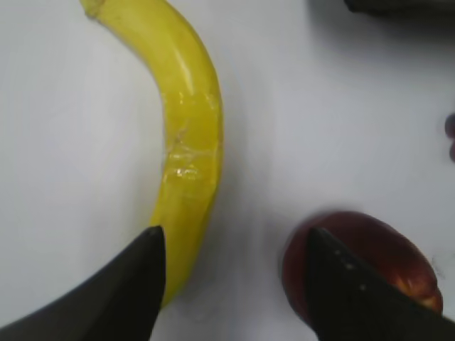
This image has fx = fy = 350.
The distance from the gripper fingertips to the banana at [149, 25] is what (centimetres)? Digits only.
12.9
